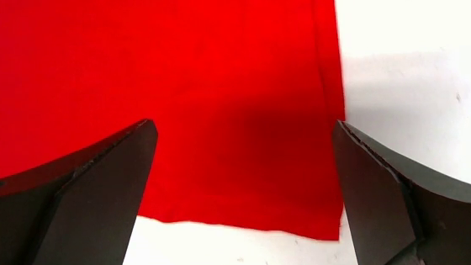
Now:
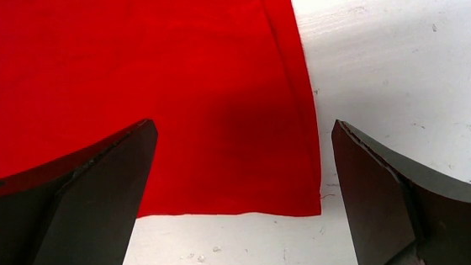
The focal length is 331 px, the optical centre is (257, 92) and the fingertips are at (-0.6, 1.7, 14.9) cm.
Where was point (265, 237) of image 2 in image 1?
[285, 254]
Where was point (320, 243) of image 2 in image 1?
out of view
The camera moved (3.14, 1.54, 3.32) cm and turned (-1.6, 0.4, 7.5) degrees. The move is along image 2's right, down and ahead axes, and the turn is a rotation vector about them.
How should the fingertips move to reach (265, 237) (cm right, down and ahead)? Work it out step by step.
Same point in image 1: (285, 254)
Lens distortion: small
With the camera's turn undone = (285, 254) rotated by (1.6, -0.4, -7.5) degrees = (302, 238)
Parallax in x = 302 − 265 = 37 px
Pixels from centre = 302 − 257 = 45 px
Depth = (focal length × move right − pixels from centre × move ahead) / parallax = (331 × 3.14 − 45 × 3.32) / 37 = (1039.34 − 149.4) / 37 = 889.94 / 37 = 24.1 cm
Right of the camera = (x − centre x) × depth / focal length = (265 − 257) × 24.1 / 331 = 0.6 cm
Down from the camera = (y − centre y) × depth / focal length = (237 − 92) × 24.1 / 331 = 10.6 cm
Offset = (right, down, depth) − fingertips = (0.6, 10.6, 24.1) − (-0.6, 1.7, 14.9) = (1.2, 8.9, 9.2) cm
Is that point where the fingertips would close? no
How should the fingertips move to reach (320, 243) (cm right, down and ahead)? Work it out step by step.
Same point in image 1: out of view, so can't triangulate
Depth by eye ≈ 23.2 cm
Right of the camera = (x − centre x) × depth / focal length = (320 − 257) × 23.2 / 331 = 4.4 cm
Down from the camera = (y − centre y) × depth / focal length = (243 − 92) × 23.2 / 331 = 10.6 cm
Offset = (right, down, depth) − fingertips = (4.4, 10.6, 23.2) − (-0.6, 1.7, 14.9) = (5.0, 8.9, 8.3) cm
Is that point where the fingertips would close? no
